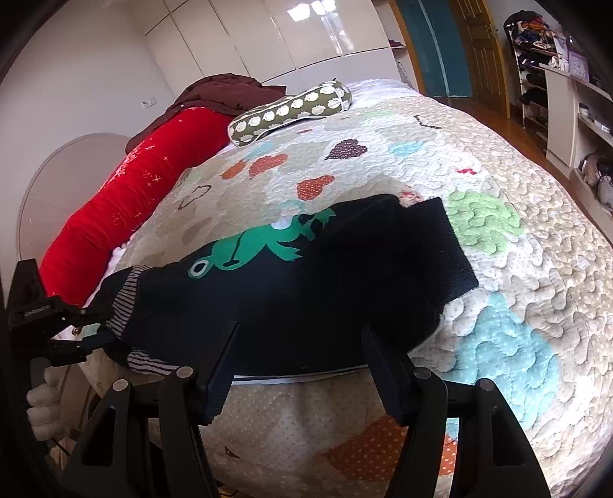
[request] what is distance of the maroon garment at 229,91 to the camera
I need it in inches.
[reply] About 30 in.
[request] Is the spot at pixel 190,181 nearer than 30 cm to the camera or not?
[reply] No.
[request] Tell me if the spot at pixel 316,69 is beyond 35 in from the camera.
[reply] Yes.
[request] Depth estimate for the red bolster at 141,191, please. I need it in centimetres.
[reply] About 57 cm.
